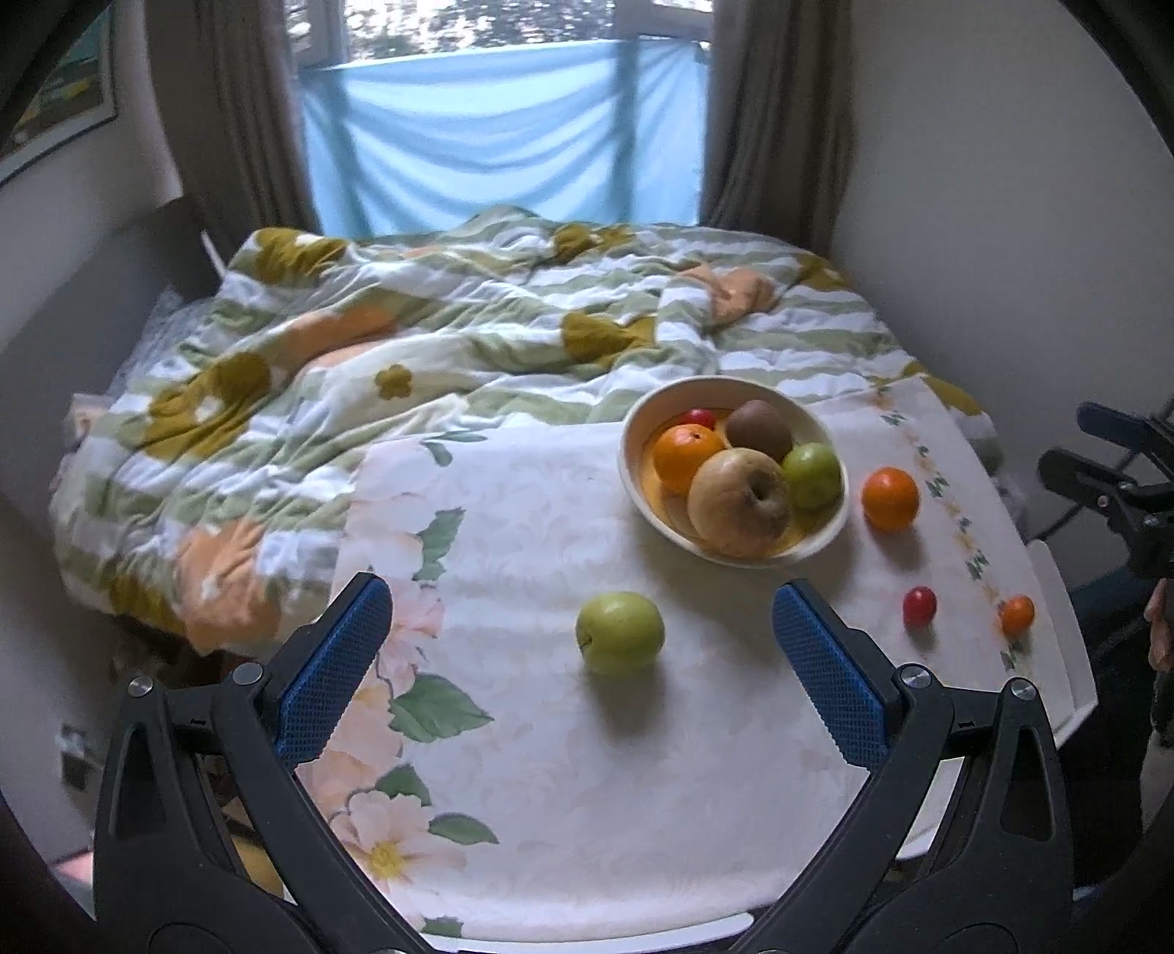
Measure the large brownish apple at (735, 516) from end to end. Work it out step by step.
Real size: about 7.0 cm
Endpoints: (723, 554), (757, 451)
Apparent size = sqrt((757 - 723)^2 + (554 - 451)^2) = 108 px
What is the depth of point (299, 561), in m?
0.507
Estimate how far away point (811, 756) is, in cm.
21.9
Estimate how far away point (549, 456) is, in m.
0.396
